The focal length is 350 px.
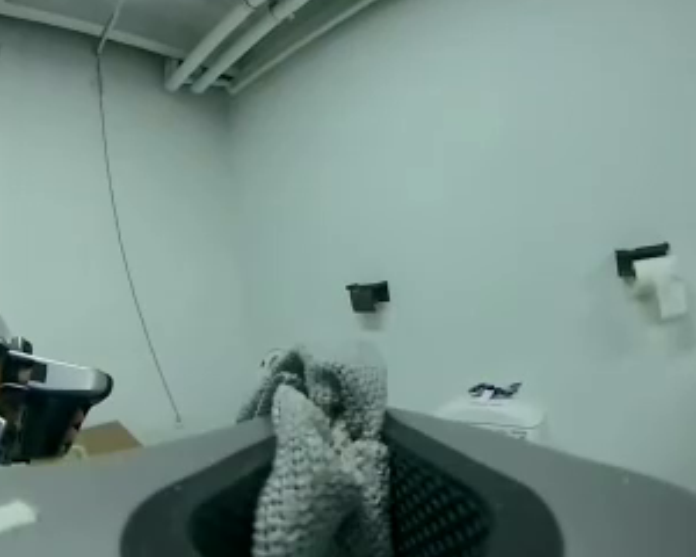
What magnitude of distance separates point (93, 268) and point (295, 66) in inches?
64.63

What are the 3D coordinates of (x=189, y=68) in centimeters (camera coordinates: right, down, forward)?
(-98.3, -124.9, 179.0)

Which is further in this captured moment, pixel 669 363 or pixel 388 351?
pixel 388 351

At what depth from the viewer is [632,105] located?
0.906 m

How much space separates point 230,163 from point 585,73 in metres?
2.201

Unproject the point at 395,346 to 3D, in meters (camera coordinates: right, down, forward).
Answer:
(0.225, 0.330, 1.660)

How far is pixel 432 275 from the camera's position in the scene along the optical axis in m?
1.494

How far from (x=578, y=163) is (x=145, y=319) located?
2244mm

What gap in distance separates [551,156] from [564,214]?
8.76 inches

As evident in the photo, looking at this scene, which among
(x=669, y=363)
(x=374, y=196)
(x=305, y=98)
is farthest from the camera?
(x=305, y=98)

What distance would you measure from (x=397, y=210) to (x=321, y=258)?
0.544m

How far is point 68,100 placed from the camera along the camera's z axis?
150.8 cm

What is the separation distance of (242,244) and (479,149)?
5.491 feet

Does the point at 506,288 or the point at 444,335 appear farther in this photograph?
the point at 444,335

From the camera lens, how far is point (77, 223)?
1.592 metres

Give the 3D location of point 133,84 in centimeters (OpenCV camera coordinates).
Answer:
(-136.7, -117.8, 179.7)

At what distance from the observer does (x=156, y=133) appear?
76.20 inches

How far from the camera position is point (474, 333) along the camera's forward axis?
1.404 m

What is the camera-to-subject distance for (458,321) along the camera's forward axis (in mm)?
1443

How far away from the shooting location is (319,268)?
191.3 centimetres

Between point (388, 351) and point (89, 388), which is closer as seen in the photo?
point (89, 388)

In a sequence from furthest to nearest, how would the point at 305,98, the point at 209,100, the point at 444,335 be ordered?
the point at 209,100 → the point at 305,98 → the point at 444,335

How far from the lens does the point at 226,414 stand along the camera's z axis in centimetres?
220.1
